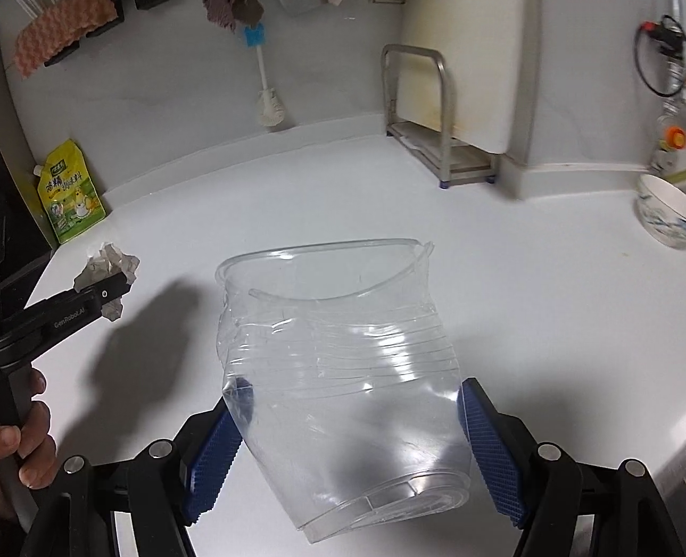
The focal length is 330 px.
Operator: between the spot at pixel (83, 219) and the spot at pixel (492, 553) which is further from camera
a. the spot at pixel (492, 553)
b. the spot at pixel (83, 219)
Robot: b
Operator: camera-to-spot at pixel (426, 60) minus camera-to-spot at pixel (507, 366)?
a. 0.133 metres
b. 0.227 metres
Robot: a
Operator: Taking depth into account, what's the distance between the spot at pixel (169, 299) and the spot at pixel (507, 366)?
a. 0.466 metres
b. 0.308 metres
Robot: b
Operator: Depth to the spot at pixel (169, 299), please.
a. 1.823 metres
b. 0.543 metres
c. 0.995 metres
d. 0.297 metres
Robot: d
